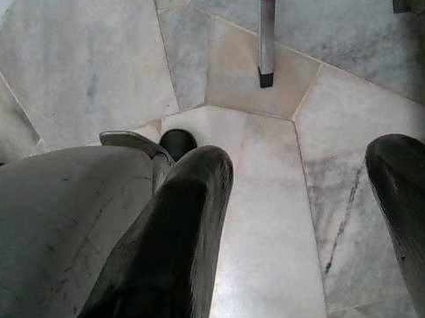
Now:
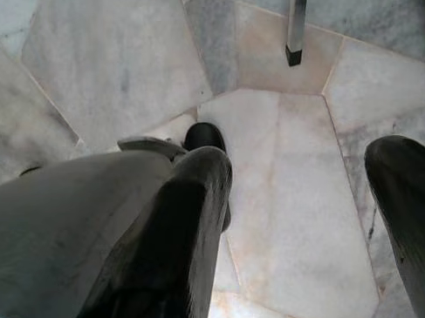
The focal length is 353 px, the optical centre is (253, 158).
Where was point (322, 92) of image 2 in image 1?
[292, 118]
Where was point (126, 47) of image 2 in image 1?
[97, 52]
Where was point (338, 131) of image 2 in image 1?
[304, 160]
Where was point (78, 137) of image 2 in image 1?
[39, 136]
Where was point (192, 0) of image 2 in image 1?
[168, 11]
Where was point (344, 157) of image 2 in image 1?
[308, 186]
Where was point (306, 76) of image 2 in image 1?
[277, 99]
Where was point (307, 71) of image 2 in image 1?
[279, 94]
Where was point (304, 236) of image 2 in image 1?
[257, 262]
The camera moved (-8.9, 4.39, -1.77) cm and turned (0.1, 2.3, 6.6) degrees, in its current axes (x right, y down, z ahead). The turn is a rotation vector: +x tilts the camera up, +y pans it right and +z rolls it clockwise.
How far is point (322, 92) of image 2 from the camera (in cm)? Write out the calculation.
Match in image 1: (292, 118)
Lens distortion: small
Corrected for the turn = (292, 118) rotated by (-0.1, -2.3, -6.6) degrees = (273, 115)
Disparity in x = 273 - 322 = -49 px
Pixels from centre = 273 - 253 = 20 px
Depth = (focal length * move right - pixels from centre * move ahead) / disparity = (353 * (-8.9) - 20 * (-1.77)) / (-49) = (-3141.7 - (-35.4)) / (-49) = -3106.3 / (-49) = 63.4 cm
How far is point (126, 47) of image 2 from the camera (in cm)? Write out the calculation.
Match in image 1: (97, 52)
Lens distortion: small
Corrected for the turn = (97, 52) rotated by (-0.1, -2.3, -6.6) degrees = (68, 70)
Disparity in x = 68 - 126 = -58 px
Pixels from centre = 68 - 253 = -185 px
Depth = (focal length * move right - pixels from centre * move ahead) / disparity = (353 * (-8.9) - (-185) * (-1.77)) / (-58) = (-3141.7 - 327.45) / (-58) = -3469.15 / (-58) = 59.8 cm
